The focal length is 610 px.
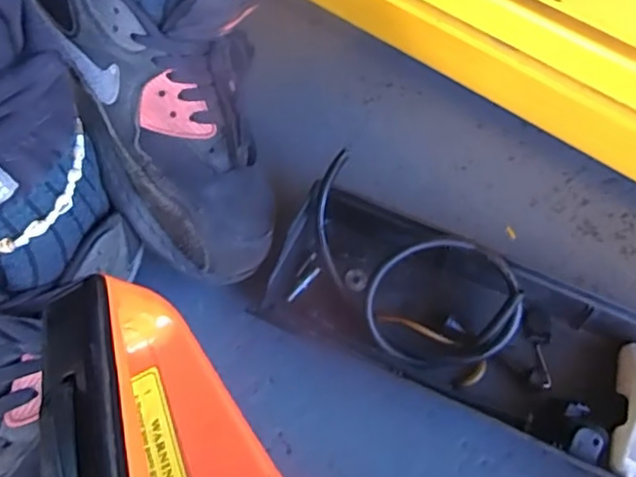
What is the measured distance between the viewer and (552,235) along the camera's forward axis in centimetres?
42.5

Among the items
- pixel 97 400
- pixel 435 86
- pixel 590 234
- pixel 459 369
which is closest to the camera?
pixel 97 400

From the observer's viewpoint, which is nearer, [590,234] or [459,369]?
[459,369]

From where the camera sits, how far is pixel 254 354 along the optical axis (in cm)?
40.3

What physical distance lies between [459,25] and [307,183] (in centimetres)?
17.3

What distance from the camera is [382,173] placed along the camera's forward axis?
44.8cm

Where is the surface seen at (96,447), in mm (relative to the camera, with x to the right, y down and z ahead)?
(-73, 67, 225)

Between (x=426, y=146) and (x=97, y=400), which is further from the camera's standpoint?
(x=426, y=146)

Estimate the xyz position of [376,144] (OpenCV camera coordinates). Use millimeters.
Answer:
(46, -74, 461)

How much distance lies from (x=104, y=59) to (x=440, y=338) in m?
0.26

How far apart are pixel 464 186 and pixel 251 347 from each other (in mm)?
187

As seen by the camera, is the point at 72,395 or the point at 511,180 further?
the point at 511,180

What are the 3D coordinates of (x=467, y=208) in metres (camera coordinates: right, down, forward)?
(0.110, -0.024, 0.440)

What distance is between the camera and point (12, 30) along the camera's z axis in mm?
240

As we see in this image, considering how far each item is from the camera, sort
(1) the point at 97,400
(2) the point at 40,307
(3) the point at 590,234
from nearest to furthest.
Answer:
1. (1) the point at 97,400
2. (2) the point at 40,307
3. (3) the point at 590,234

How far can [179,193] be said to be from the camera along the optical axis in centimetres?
35.6

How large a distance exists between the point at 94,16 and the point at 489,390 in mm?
311

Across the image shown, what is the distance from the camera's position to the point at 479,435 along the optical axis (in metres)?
0.38

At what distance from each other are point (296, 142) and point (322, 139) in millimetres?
20

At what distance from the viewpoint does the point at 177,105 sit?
13.33 inches

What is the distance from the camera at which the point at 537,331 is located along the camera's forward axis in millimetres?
392

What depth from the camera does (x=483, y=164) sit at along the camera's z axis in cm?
45.0

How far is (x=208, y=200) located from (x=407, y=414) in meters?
0.18
